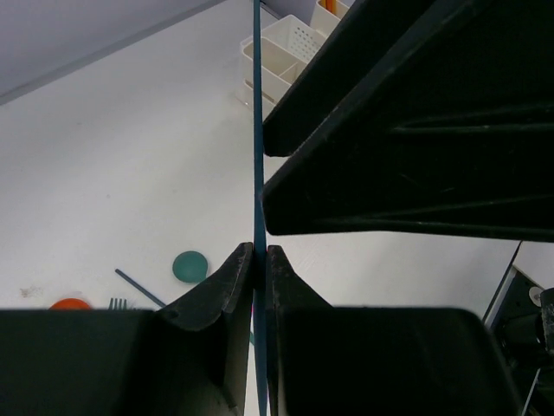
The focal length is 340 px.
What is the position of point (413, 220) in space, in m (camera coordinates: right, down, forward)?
(0.032, 0.002, 0.077)

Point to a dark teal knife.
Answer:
(258, 130)

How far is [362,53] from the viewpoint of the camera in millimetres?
118

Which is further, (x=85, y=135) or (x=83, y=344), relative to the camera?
(x=85, y=135)

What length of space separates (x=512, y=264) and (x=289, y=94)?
536 millimetres

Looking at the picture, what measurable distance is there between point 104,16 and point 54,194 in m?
0.314

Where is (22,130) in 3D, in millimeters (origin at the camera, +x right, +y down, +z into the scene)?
(-346, -115, 462)

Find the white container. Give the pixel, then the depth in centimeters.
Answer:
[286,52], 42.7 centimeters

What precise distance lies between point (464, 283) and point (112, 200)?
19.69 inches

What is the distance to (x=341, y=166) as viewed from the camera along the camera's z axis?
0.073 m

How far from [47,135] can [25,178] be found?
2.84 inches

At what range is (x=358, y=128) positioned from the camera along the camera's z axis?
0.222 feet

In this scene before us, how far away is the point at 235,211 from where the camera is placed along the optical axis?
46.7cm

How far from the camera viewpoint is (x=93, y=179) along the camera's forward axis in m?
0.449

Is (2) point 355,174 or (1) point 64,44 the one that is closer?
(2) point 355,174

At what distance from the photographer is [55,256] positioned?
0.397 m

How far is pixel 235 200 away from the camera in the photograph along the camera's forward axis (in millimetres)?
475

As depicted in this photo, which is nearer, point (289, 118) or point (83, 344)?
point (83, 344)

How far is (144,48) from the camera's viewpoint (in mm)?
575
